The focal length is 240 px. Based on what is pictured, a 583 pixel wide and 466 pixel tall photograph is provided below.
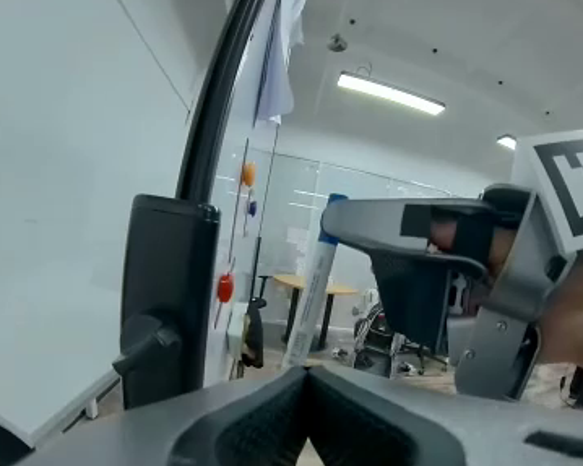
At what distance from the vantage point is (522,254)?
0.292 feet

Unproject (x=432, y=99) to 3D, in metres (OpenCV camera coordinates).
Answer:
(1.629, -1.582, 2.442)

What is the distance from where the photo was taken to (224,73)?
0.381 feet

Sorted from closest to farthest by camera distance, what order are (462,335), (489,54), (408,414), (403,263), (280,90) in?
1. (408,414)
2. (462,335)
3. (403,263)
4. (280,90)
5. (489,54)

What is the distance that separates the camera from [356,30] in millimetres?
2583

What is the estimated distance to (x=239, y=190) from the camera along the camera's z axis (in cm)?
24.9

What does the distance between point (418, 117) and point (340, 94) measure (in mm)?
1376

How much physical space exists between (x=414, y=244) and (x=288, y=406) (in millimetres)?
103

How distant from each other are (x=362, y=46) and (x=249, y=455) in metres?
3.87

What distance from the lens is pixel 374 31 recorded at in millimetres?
2555

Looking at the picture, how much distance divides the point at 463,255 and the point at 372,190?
12.479 ft

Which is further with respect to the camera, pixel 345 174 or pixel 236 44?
pixel 345 174

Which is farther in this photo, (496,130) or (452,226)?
(496,130)

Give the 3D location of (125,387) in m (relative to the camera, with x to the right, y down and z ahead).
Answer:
(-0.075, 0.068, 0.087)

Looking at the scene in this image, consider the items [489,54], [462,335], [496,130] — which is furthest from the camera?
[496,130]

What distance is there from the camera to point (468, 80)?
2804 mm

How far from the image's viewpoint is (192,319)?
0.303 ft

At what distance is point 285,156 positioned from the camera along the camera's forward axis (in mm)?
3662

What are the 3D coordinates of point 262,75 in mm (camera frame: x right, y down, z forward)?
(-32, -167, 236)

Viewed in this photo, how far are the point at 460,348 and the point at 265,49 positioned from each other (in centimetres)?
29.5

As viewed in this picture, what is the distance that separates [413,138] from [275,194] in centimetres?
243.7

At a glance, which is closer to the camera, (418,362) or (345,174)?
(418,362)

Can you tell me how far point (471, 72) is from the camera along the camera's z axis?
2.67 meters
